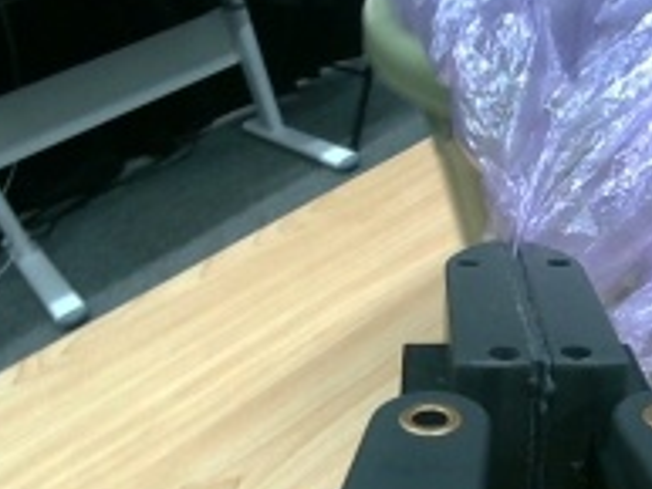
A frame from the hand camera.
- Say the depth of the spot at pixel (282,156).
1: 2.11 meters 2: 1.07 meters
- 1
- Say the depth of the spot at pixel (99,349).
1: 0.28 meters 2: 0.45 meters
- 2
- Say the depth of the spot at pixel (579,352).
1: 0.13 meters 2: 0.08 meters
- 2
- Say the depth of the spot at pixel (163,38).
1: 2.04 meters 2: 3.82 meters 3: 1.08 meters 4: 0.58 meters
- 1
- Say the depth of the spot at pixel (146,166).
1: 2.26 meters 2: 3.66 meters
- 1
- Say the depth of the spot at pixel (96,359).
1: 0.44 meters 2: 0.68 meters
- 1
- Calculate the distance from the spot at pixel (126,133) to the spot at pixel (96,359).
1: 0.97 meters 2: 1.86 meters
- 2
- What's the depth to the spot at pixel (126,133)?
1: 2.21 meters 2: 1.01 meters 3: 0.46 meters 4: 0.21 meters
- 1
